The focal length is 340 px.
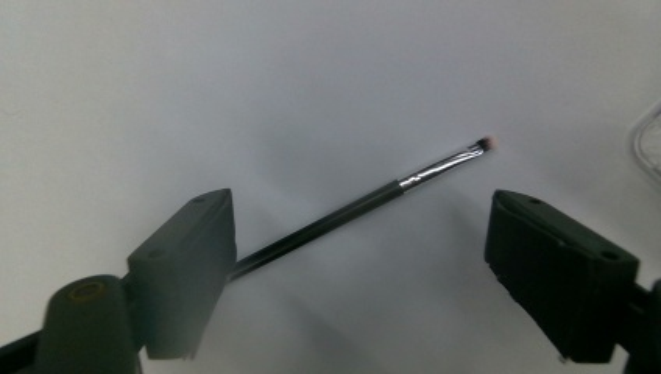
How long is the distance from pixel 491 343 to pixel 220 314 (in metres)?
0.10

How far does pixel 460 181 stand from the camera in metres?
0.12

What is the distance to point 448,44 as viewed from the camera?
119 mm

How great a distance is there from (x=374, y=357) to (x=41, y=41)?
0.610ft

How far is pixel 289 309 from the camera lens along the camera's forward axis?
133 millimetres

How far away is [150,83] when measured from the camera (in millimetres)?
134

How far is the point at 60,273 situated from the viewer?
14.5cm

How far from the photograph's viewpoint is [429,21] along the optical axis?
0.392 ft

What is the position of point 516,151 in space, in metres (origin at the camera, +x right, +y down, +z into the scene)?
(0.066, -0.012, 0.119)

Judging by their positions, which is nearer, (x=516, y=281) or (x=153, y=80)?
(x=516, y=281)

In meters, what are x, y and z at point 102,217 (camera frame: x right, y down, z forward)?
(-0.095, 0.013, 0.141)

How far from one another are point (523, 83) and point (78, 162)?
17.6cm

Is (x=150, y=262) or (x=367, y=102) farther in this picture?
(x=367, y=102)

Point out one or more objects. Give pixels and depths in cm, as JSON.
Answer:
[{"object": "slim makeup brush", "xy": [367, 204], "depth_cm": 12.4}]

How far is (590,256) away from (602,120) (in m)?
0.08

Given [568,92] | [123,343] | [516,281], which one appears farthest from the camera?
[568,92]

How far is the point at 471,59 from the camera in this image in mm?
119

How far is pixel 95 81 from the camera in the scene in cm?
13.7
